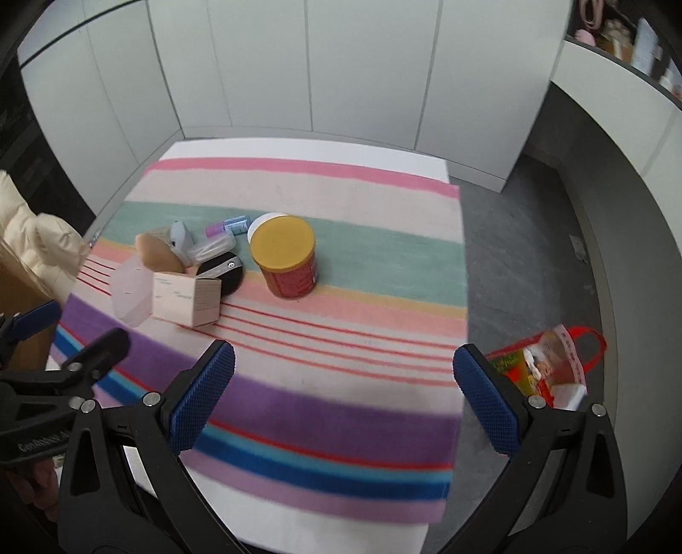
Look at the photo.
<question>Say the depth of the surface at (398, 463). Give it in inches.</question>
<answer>about 6.9 inches</answer>
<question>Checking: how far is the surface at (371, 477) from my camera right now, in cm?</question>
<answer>about 16.8 centimetres</answer>
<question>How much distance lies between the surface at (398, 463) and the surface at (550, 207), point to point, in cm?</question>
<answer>about 139.6 centimetres</answer>
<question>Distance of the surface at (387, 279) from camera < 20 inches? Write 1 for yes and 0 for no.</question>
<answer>1</answer>
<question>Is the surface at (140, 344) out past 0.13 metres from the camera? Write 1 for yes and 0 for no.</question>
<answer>1</answer>
